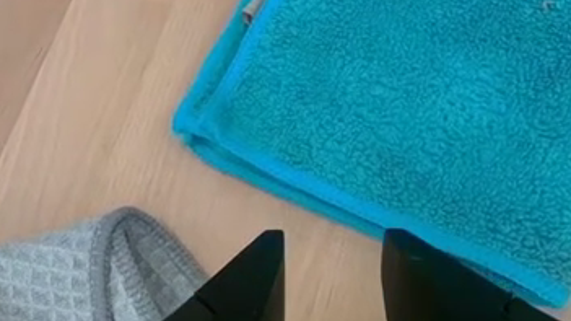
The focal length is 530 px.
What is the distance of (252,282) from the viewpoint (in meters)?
0.080

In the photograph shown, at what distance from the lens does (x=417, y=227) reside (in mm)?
167

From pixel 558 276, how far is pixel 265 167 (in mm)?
96

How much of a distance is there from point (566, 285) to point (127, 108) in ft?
0.553

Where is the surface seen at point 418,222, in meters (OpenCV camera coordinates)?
(0.042, 0.020, 0.167)

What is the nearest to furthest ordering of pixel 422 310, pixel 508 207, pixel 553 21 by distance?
1. pixel 422 310
2. pixel 508 207
3. pixel 553 21

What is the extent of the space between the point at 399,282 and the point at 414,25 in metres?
0.127

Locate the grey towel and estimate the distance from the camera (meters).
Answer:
[2,312], 0.171 meters

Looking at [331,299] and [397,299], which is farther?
[331,299]

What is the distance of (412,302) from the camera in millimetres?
84

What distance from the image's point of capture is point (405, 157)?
0.177 meters

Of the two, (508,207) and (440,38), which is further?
(440,38)

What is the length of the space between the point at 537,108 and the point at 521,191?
0.097 ft

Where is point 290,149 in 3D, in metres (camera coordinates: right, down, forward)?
(0.002, -0.004, 0.182)

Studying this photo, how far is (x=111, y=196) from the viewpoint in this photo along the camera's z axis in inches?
7.95

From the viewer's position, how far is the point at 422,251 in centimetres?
9.4

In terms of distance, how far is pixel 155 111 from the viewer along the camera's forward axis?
211 millimetres

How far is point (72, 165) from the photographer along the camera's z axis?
0.684ft
